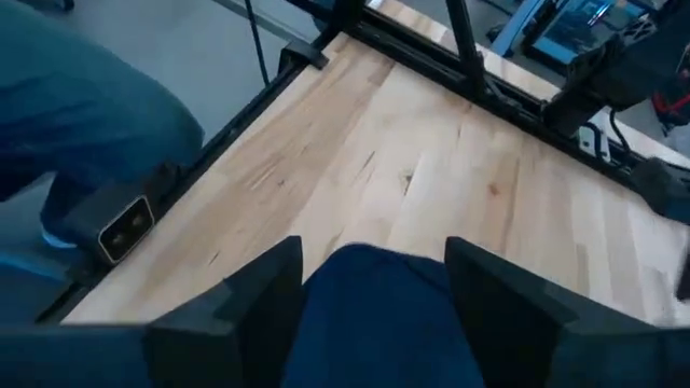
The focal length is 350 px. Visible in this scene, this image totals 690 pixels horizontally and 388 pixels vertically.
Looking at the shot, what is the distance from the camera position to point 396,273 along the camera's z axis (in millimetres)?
238

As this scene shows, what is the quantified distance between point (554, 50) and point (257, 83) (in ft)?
6.355

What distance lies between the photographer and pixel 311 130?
0.401m

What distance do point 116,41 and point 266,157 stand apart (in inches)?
53.69

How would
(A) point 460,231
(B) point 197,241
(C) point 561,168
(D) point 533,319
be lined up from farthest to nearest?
(C) point 561,168
(A) point 460,231
(B) point 197,241
(D) point 533,319

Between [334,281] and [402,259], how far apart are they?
0.057 m

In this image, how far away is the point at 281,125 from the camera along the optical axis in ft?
1.288

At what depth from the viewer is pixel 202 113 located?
4.146ft

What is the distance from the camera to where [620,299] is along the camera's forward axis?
0.398 meters

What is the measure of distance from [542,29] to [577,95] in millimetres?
2096

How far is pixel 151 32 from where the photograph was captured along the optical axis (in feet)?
4.641

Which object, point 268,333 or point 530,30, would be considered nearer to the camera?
point 268,333

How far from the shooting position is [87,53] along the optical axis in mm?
475

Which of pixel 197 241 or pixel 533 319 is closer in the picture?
pixel 533 319

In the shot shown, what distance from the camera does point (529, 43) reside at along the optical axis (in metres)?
2.229

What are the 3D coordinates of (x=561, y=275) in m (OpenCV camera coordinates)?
(0.244, 0.092, 0.392)

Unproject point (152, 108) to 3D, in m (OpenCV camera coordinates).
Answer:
(-0.275, -0.123, 0.506)

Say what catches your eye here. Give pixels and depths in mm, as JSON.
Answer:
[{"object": "small black box", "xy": [122, 224], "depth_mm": 242}]
